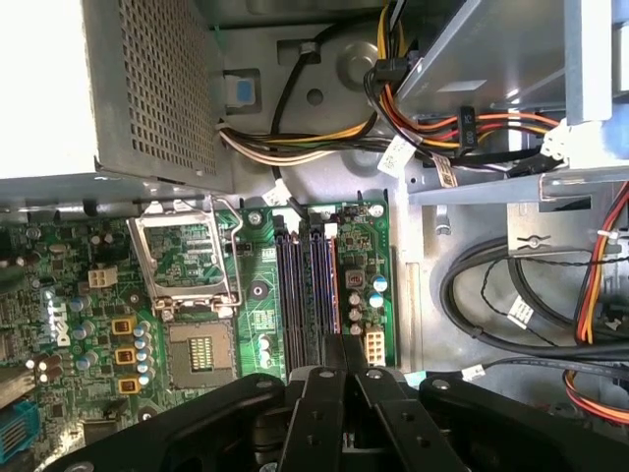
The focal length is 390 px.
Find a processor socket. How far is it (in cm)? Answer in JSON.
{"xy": [202, 348], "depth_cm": 23.5}
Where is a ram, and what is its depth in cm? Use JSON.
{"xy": [334, 284], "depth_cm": 20.1}
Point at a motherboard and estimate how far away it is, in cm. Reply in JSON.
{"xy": [260, 241], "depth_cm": 23.0}
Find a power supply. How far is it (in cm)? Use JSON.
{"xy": [156, 88], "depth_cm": 12.5}
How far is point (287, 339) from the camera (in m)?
0.230
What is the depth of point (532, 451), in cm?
8.5
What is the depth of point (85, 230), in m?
0.225
